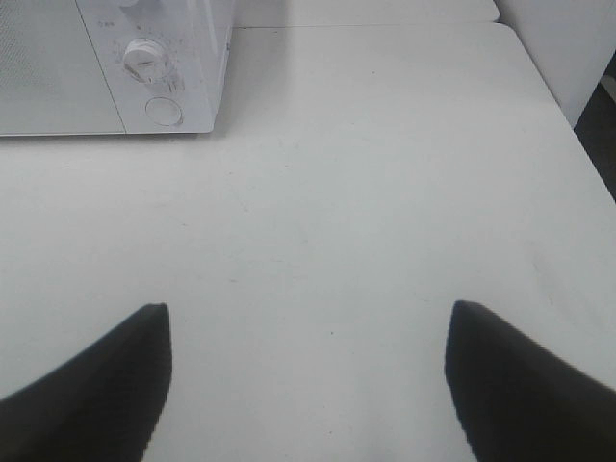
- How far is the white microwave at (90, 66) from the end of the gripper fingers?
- 16.8 inches
